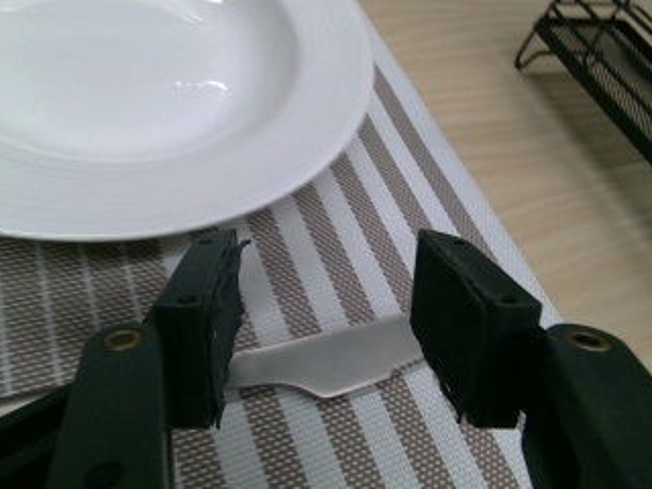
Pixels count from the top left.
Measured point to point, point (x=467, y=237) and the striped placemat at (x=339, y=219) are sixty millimetres apart.
Looking through the camera, the white plate at (x=104, y=113) is about one hundred sixty-seven millimetres away.
The depth of the striped placemat at (x=339, y=219) is one hundred eighty-three millimetres.
